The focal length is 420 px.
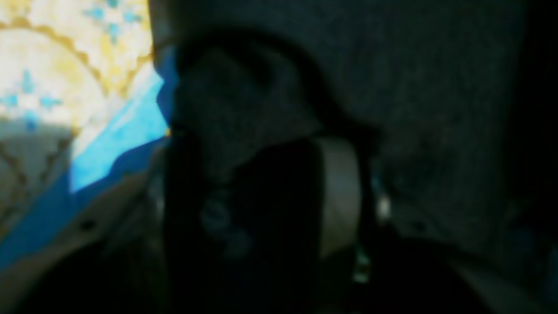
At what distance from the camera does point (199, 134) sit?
101 mm

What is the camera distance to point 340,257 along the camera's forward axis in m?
0.089

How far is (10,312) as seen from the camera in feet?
0.188

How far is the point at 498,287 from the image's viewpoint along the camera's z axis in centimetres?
6.5

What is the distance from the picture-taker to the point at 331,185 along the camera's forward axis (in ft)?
0.286

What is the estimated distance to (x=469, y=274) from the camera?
0.067 metres

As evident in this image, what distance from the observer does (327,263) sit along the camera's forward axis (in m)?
0.089

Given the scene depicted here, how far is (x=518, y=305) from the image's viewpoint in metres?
0.063

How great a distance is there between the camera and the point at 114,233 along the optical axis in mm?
78
